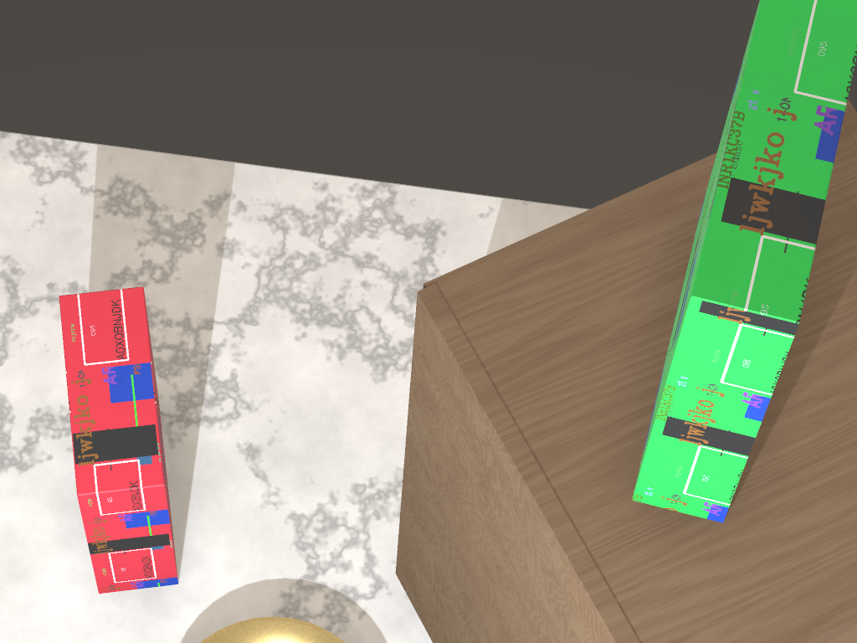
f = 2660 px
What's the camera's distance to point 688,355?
1.38 meters
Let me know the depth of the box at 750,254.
1.34 meters
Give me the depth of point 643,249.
1.65 meters
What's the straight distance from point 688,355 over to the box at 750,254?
0.07 meters
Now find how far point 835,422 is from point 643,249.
0.16 meters
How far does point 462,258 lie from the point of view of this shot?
2.20 meters
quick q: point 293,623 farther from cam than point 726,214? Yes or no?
Yes
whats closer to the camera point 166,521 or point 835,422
Point 835,422
